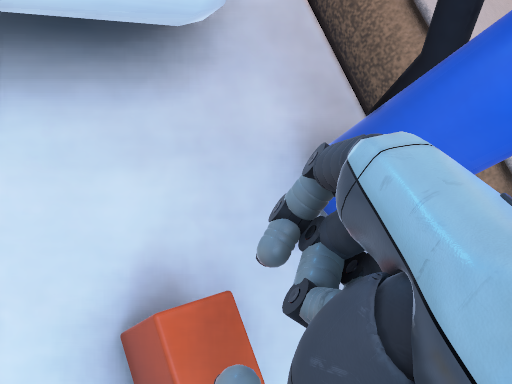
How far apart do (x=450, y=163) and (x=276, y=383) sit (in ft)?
0.59

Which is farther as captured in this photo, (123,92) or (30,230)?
(123,92)

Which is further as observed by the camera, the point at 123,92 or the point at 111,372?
the point at 123,92

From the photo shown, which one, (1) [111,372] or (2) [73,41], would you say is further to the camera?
(2) [73,41]

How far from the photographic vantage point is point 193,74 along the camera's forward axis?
32.0 cm

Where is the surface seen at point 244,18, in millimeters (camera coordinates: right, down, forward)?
(-9, -135, 379)

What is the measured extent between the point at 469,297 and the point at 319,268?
0.10m

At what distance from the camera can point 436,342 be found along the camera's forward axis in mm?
80

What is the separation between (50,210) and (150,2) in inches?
4.37

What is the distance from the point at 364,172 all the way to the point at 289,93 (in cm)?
25.5

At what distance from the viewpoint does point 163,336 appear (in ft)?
0.63

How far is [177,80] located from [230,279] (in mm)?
132

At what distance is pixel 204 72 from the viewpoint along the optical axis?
12.88 inches

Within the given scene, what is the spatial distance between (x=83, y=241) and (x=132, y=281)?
0.099 ft

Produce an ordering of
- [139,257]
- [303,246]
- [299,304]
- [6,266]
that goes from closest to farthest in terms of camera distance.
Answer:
1. [299,304]
2. [303,246]
3. [6,266]
4. [139,257]

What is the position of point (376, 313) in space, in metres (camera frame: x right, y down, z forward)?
(0.024, 0.024, 0.097)

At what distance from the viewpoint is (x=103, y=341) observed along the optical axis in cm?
21.6

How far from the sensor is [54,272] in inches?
8.54

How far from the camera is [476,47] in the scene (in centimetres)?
24.7

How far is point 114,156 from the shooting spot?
26.0cm

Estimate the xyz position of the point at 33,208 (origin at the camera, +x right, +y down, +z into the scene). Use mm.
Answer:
(-102, 8, 224)

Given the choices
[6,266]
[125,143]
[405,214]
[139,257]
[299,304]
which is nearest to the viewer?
[405,214]

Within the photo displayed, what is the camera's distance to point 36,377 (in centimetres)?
19.6
